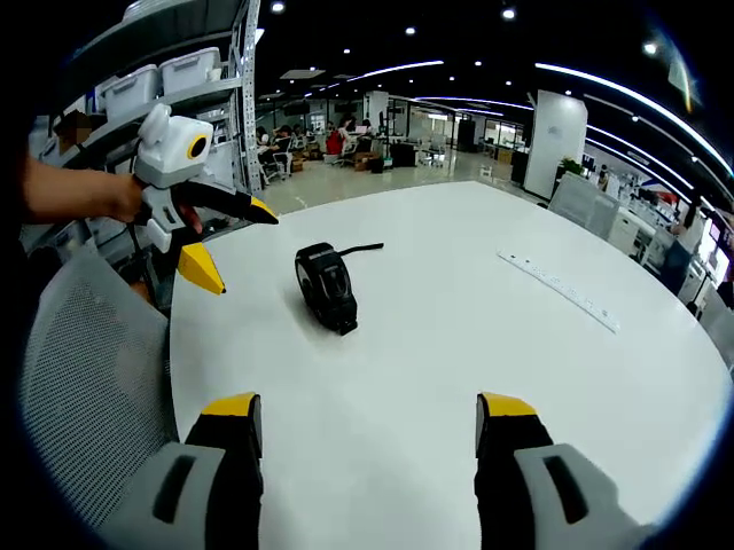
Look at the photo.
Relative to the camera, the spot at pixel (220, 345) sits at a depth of 25.3 cm.
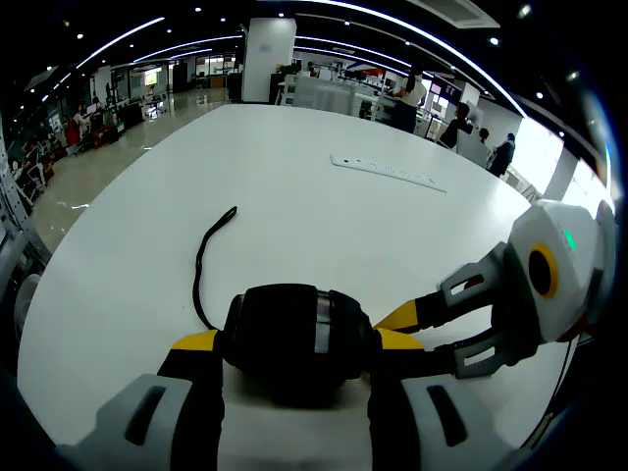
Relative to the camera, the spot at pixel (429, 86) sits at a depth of 223.3 cm.
